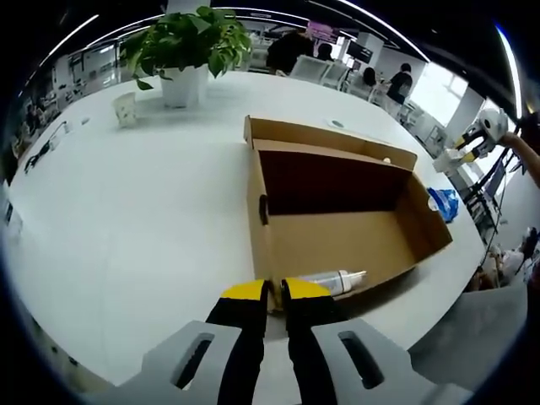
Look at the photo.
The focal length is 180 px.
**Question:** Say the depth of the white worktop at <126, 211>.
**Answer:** 19.4cm.

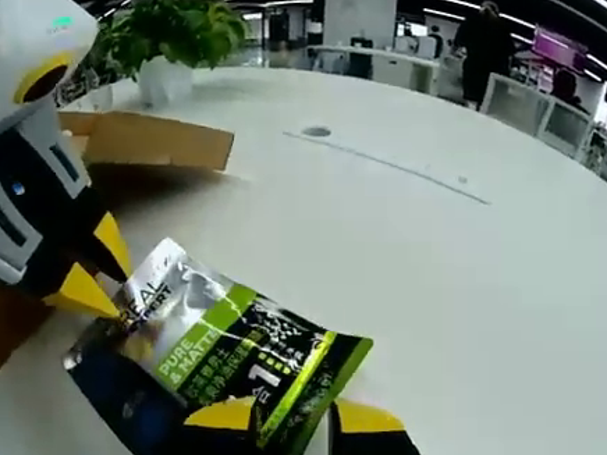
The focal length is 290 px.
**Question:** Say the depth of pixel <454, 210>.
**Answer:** 27.3cm.

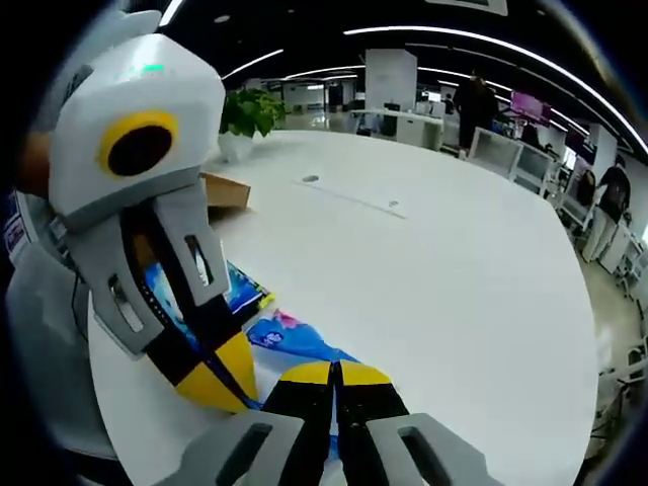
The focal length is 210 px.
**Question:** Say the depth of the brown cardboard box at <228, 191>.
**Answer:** 32.8cm.

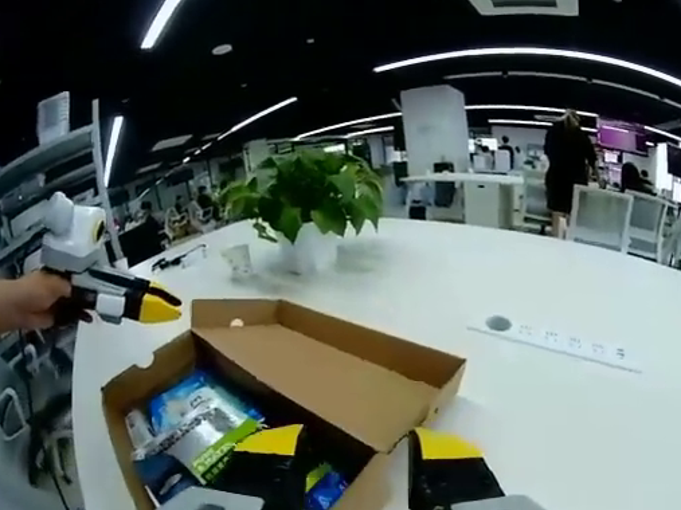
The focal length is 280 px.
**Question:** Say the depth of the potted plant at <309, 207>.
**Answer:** 58.8cm.

